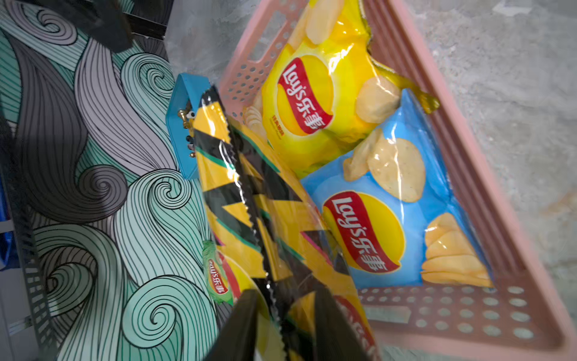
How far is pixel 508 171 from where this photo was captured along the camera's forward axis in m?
0.168

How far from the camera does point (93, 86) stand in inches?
20.57

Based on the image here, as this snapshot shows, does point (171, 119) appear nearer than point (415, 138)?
No

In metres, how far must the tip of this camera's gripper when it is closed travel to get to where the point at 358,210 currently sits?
0.121

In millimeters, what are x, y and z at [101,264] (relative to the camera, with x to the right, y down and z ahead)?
(-413, 171, 455)

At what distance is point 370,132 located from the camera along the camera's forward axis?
0.196 metres

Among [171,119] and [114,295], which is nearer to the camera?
[114,295]

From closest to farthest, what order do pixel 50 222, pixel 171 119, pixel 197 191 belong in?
1. pixel 50 222
2. pixel 171 119
3. pixel 197 191

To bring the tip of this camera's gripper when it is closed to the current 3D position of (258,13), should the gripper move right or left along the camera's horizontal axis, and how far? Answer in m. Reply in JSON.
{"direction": "left", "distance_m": 0.033}

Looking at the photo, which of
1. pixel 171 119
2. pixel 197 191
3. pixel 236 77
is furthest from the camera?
pixel 197 191

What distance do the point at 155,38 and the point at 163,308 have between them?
754 mm

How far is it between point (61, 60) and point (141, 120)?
0.641ft

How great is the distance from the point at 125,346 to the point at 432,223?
629 millimetres

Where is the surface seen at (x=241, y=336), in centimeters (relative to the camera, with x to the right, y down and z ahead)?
(-1.4, 4.6, 6.5)

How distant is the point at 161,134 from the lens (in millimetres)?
600

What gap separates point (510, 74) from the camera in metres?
0.159

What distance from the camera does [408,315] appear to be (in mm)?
185

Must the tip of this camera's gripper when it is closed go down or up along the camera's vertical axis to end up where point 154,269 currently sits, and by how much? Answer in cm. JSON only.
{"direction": "down", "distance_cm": 15.4}

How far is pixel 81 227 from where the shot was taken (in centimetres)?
44.9

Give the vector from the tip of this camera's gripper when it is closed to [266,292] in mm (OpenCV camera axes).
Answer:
(-7, -10, -14)

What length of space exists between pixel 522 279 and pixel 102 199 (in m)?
0.707

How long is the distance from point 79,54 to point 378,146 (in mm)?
751

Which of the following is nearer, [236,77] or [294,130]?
[294,130]

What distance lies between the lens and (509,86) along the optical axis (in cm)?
16.1

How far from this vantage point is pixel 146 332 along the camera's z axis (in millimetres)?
473

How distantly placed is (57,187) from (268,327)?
60.8 centimetres

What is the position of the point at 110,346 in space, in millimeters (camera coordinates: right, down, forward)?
(-372, 324, 430)
